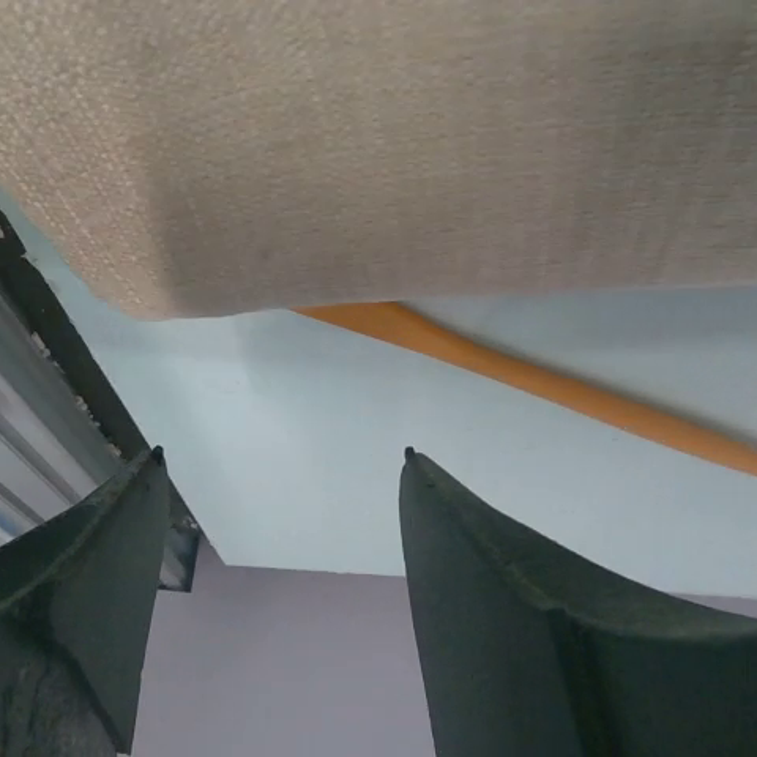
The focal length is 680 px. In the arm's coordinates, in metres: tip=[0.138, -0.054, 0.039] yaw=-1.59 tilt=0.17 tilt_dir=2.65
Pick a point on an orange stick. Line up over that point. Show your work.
Orange stick: pixel (384, 322)
Going straight down, the gripper lands at: (293, 336)
Error right in the picture ≈ 0.021 m
Error up in the picture ≈ 0.011 m
Picture right, in the arm's axes = (cos(yaw), sin(yaw)) = (cos(-1.59), sin(-1.59)) = (-0.019, -1.000)
Picture up, in the arm's axes = (-sin(yaw), cos(yaw)) = (1.000, -0.019)
Move = error right · picture right + error up · picture up = 0.021 · (-0.019, -1.000) + 0.011 · (1.000, -0.019) = (0.011, -0.021) m
New position = tip + move = (0.138, -0.054) + (0.011, -0.021) = (0.149, -0.075) m
Distance to move = √(0.011² + (-0.021)²) = 0.024 m
Lined up already (within 0.02 m)? 0.024 ≥ 0.02, so no
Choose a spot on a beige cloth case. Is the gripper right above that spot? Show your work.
Beige cloth case: pixel (262, 153)
Going straight down, the gripper lands at: (293, 336)
Error right in the picture ≈ -0.003 m
Error up in the picture ≈ 0.077 m
Picture right, in the arm's axes = (cos(yaw), sin(yaw)) = (cos(-1.59), sin(-1.59)) = (-0.019, -1.000)
Picture up, in the arm's axes = (-sin(yaw), cos(yaw)) = (1.000, -0.019)
Move = error right · picture right + error up · picture up = -0.003 · (-0.019, -1.000) + 0.077 · (1.000, -0.019) = (0.077, 0.002) m
New position = tip + move = (0.138, -0.054) + (0.077, 0.002) = (0.215, -0.052) m
Distance to move = √(0.077² + 0.002²) = 0.077 m
Lined up (within 0.02 m)? 0.077 ≥ 0.02, so no
